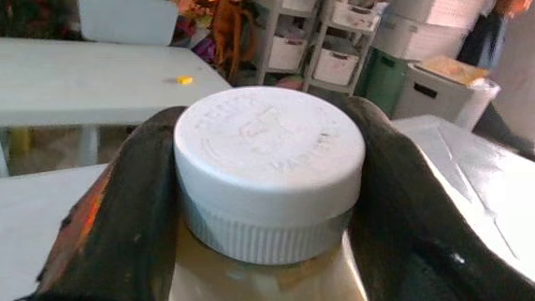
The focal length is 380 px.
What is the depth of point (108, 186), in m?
0.062
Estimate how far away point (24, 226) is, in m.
0.210
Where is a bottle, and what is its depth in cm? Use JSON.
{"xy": [269, 158], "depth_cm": 6.7}
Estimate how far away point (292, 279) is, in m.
0.072
